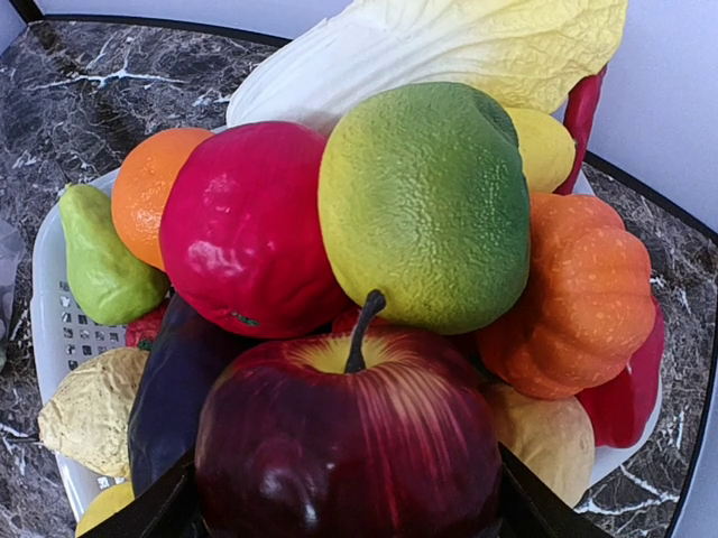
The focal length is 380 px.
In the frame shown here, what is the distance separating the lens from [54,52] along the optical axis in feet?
1.258

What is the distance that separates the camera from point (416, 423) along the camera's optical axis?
0.064 meters

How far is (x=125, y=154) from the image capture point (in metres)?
0.329

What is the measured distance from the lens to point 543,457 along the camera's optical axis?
12.2 centimetres

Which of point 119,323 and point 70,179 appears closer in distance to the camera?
point 119,323

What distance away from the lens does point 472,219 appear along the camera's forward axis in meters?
0.080

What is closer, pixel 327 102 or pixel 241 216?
pixel 241 216

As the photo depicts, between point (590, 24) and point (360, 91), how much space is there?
0.382 ft

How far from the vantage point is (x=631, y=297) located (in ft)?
0.327

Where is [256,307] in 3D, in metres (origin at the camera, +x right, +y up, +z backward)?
(-0.028, -0.011, -0.113)

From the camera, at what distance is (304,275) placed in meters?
0.111

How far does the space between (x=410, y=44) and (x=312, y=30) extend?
5.1 centimetres

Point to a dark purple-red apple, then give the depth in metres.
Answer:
(348, 443), 0.060 metres

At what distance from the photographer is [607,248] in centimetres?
10.4

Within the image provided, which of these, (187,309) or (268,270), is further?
(187,309)

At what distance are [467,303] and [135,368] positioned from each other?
0.160 meters

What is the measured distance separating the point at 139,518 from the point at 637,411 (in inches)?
7.91

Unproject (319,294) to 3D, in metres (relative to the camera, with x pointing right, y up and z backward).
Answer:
(-0.009, -0.008, -0.117)
